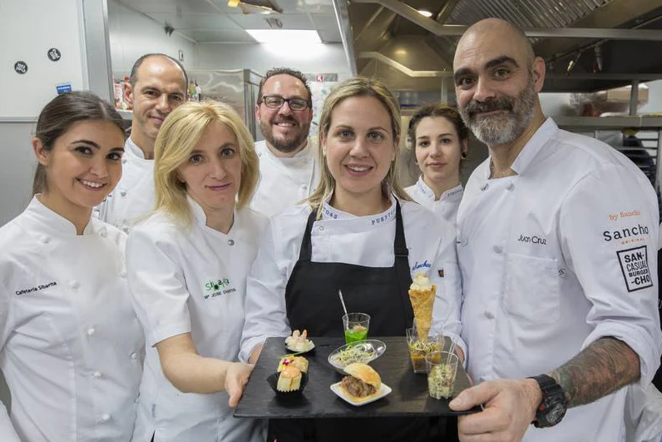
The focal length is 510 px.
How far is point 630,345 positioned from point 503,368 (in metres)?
0.41

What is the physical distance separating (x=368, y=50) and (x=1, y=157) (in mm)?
1977

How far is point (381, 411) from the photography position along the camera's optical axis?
1.13 meters

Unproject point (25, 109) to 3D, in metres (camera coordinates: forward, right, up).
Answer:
(2.82, -1.54, 0.56)

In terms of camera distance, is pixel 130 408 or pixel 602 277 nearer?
pixel 602 277

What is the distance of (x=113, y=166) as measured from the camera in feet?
6.05

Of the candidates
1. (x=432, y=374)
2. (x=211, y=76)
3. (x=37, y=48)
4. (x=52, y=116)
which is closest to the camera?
(x=432, y=374)

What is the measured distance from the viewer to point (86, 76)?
275 cm

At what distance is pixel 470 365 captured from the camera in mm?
1662

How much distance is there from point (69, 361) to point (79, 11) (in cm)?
180

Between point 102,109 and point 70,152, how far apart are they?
190 mm

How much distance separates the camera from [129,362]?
1.84 m

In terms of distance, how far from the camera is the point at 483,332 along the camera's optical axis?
5.28 ft

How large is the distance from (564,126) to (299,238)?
288cm

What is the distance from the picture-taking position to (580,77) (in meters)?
3.23

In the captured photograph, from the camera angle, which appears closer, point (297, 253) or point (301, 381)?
point (301, 381)

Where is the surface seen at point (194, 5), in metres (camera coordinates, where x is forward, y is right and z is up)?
(6.09, -1.51, 2.44)

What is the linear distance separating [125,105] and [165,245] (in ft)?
16.1

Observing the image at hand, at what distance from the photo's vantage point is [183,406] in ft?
5.68

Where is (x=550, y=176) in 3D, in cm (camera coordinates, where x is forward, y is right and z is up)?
(155, 71, 14)

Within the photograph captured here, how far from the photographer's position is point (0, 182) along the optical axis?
114 inches

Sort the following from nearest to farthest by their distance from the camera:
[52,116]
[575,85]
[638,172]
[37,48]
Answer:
[638,172]
[52,116]
[37,48]
[575,85]
